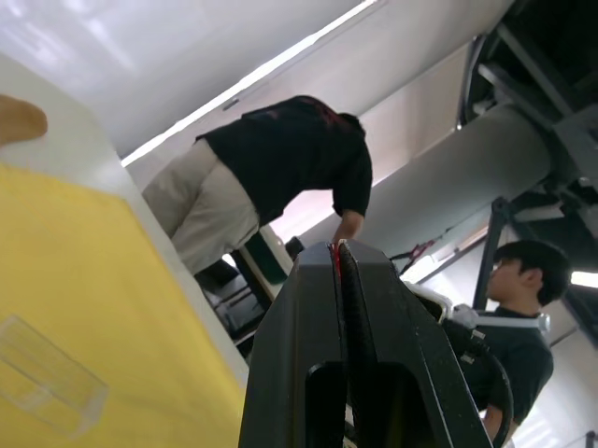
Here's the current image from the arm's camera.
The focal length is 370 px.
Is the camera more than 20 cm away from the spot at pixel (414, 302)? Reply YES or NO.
NO
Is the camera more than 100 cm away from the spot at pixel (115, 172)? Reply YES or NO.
NO
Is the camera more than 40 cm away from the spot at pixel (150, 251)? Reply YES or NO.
YES
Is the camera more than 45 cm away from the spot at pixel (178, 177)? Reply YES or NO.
YES
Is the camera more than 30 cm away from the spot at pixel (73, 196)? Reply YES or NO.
YES
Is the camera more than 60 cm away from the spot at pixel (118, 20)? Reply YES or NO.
YES
